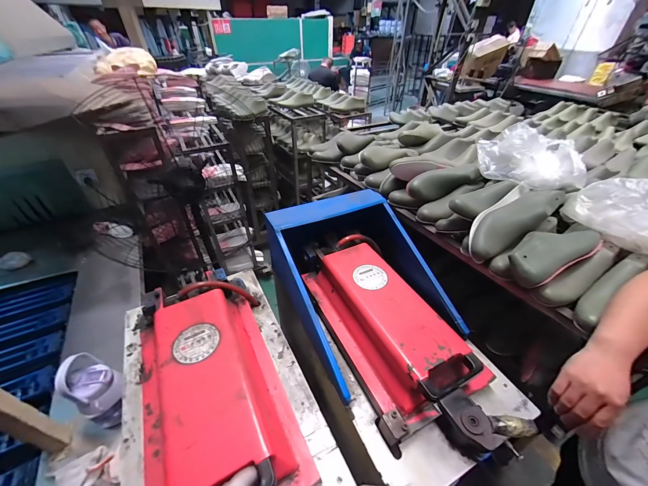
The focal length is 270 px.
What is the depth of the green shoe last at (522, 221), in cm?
70.8
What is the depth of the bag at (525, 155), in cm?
76.9
